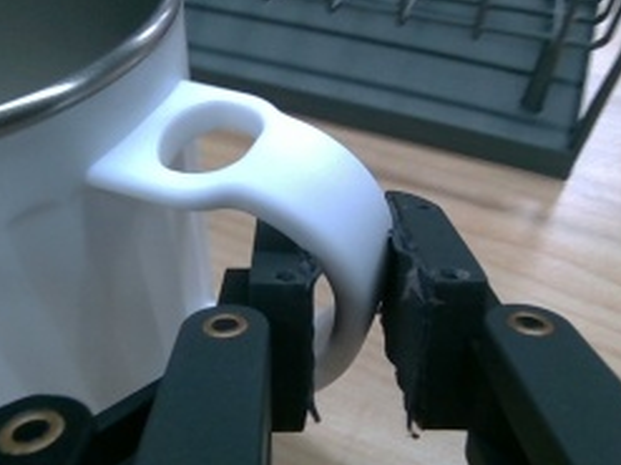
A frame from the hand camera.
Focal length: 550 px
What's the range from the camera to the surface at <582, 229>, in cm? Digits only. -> 19.4
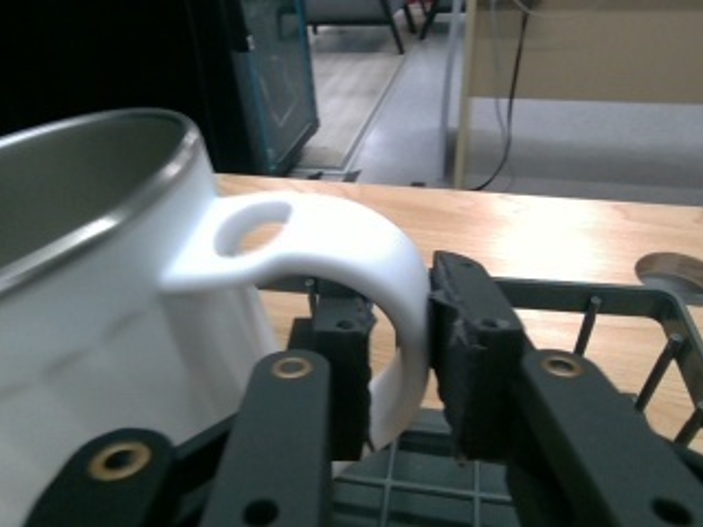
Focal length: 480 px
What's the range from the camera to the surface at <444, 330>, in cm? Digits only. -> 8.6
